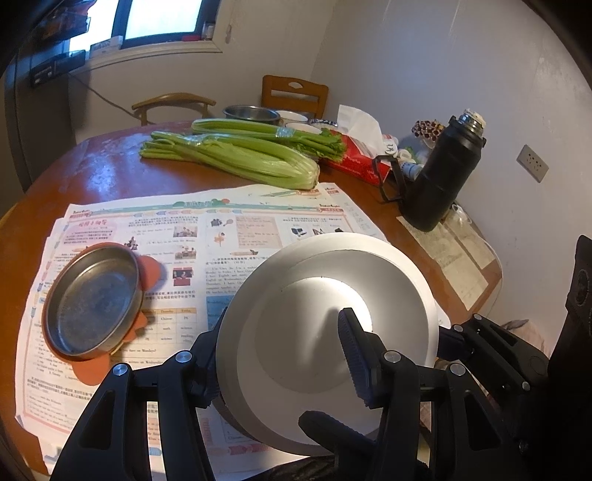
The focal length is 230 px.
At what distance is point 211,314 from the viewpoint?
9.05 inches

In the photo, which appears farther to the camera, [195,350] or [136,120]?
[136,120]

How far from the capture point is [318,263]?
0.109 metres

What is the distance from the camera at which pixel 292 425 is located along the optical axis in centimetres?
9.1

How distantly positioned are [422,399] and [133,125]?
5.080 ft

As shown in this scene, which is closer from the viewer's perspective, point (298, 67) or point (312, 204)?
point (312, 204)

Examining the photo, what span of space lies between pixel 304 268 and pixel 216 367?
6.1 cm

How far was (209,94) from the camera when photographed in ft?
3.448

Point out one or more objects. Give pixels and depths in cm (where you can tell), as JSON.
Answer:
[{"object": "metal plate", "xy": [93, 300]}, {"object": "white bowl", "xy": [326, 333], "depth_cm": 12.9}, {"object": "newspaper-covered table", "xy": [93, 174]}]

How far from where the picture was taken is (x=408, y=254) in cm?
39.2

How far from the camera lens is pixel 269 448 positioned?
153 millimetres

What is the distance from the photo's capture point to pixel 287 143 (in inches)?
18.06

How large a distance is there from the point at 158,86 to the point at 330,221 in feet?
4.219

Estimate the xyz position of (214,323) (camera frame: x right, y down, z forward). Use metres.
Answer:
(-0.083, 0.074, 0.224)

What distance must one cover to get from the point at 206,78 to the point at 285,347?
1.438 m

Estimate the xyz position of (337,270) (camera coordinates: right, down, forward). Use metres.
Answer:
(0.024, 0.009, 0.119)

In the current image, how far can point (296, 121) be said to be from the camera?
599mm

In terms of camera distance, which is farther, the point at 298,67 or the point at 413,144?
the point at 298,67
